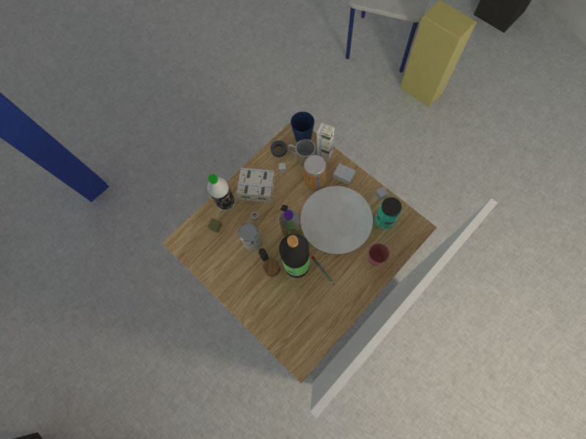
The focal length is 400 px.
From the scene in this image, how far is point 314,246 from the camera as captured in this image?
1.403 meters

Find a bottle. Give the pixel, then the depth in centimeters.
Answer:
(295, 254), 114.4 centimeters

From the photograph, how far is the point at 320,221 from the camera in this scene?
4.738 ft

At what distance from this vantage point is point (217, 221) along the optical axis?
1431 millimetres

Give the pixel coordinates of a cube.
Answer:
(214, 225)

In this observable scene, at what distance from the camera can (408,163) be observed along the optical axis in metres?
2.522

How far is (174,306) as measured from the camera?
2.303 metres

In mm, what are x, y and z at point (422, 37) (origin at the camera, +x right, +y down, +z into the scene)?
(719, -1012, 2249)

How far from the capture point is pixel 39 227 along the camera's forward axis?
98.59 inches

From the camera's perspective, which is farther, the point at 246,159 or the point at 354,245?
the point at 246,159

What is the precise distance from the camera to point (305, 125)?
1.535 metres

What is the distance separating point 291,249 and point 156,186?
5.548 ft

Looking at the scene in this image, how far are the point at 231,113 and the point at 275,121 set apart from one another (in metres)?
0.305

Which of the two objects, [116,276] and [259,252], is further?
[116,276]

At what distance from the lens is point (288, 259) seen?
1160mm

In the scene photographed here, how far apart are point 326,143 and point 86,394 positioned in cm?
188.4

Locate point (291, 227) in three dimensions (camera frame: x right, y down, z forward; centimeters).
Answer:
(-0.6, 2.5, 131.6)

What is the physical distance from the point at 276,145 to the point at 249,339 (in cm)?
117.5

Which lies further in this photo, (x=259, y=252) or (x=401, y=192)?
(x=401, y=192)
